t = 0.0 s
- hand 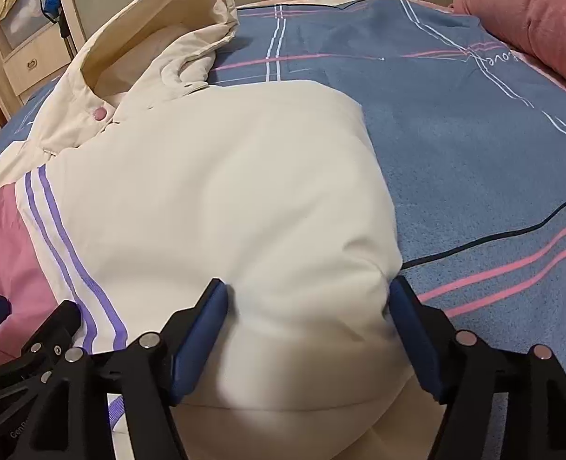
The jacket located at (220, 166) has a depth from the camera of 0.142 metres.
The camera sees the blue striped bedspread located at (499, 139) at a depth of 0.201 metres.
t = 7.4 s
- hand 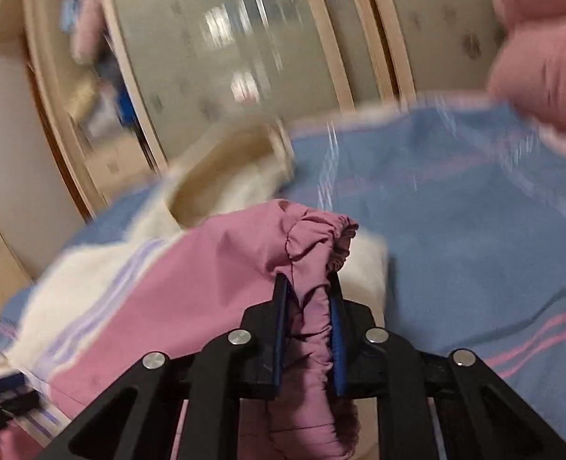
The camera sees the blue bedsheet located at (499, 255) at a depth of 0.236 metres.
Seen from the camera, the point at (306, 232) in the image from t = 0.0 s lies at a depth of 0.114 metres.
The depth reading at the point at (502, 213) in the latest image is 0.283 metres.
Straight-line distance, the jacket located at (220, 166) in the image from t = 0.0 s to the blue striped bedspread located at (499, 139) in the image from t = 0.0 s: 0.247 metres.
